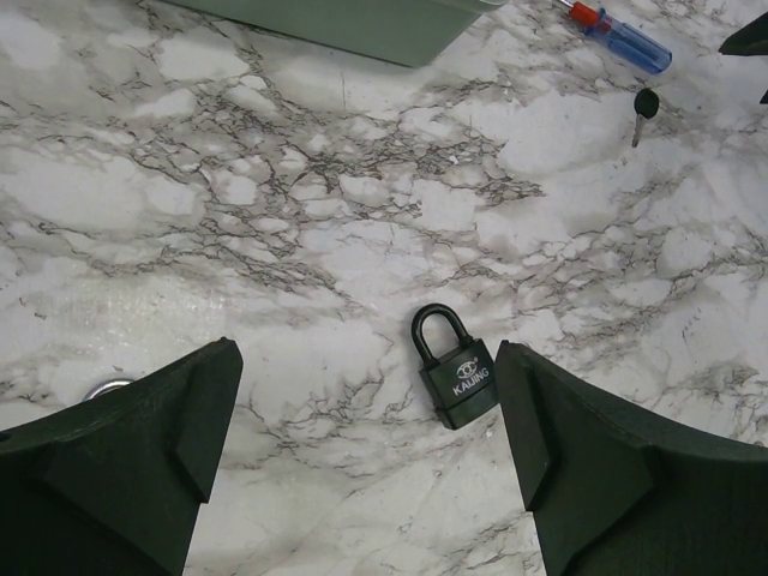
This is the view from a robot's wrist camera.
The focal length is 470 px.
Input: Please check if the padlock's width goes beyond 75 millimetres. Yes or no?
Output: no
Input: Tell me how far it is between the screwdriver near [625, 41] and the small key near [646, 101].
Output: 61 millimetres
Input: Estimate the physical length of the padlock from the picture.
Output: 89 millimetres
Input: Distance from camera: which is greater, the screwdriver near [625, 41] or the padlock?
Output: the screwdriver
